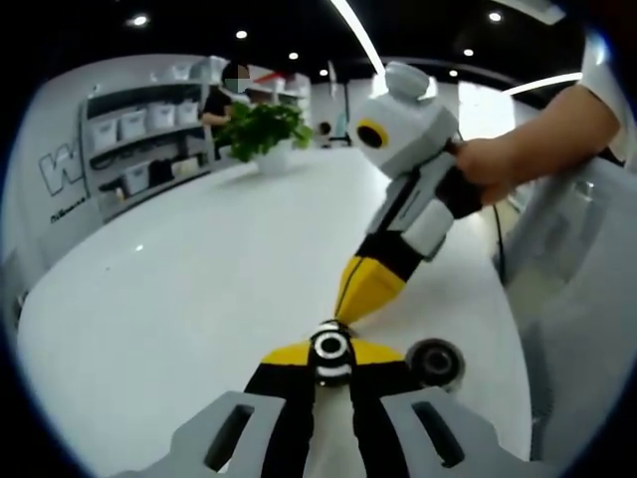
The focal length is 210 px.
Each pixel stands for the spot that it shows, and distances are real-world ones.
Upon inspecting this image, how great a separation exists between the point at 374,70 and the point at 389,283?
5.82m

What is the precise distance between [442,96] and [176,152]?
549.0 cm

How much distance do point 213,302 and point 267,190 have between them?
406 mm

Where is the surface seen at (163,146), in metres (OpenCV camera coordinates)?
(-1.955, -1.183, 1.801)

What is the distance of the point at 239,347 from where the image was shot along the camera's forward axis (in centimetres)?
14.0

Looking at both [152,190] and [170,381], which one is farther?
[152,190]

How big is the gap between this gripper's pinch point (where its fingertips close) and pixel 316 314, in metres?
0.06

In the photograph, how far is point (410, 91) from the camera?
0.11 m

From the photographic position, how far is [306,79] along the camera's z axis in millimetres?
3704

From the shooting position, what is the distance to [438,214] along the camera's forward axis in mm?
108

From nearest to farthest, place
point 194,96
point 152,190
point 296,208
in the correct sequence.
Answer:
point 296,208, point 152,190, point 194,96

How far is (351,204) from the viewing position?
1.305 ft

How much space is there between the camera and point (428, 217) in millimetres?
109

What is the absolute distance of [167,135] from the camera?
1.72 m

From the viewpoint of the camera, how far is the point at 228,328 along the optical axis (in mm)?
157

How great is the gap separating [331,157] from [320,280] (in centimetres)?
101.6

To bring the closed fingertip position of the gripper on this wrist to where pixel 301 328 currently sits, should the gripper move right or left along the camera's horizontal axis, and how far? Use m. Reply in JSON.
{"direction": "left", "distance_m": 0.023}

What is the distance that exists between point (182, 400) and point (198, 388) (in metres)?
0.02

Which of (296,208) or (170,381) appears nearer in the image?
(170,381)

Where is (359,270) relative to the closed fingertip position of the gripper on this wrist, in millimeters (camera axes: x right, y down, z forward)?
(18, -43, 14)

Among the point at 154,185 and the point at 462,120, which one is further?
the point at 462,120

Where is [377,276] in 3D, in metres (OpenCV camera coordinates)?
(0.030, 0.018, 0.119)

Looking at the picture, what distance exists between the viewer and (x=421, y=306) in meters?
0.17

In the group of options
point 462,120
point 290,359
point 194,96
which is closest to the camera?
point 290,359

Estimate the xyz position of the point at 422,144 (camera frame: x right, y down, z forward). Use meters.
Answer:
(0.066, -0.068, 0.122)

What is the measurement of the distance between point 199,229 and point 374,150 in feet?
1.11

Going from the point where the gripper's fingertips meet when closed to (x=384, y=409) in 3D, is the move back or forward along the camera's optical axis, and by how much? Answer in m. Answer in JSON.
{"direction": "back", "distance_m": 0.067}
